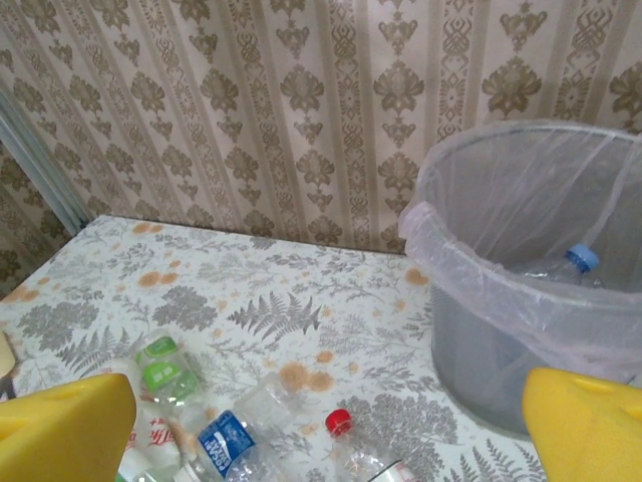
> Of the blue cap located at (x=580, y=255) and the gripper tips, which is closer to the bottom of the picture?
the gripper tips
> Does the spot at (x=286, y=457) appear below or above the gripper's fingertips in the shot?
below
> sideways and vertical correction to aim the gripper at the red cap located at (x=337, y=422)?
right: 0.7 in; down: 12.6 in
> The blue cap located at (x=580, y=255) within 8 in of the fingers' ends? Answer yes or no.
no
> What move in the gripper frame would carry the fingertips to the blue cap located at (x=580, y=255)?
right: 11.3 in; down: 5.0 in; forward: 12.4 in
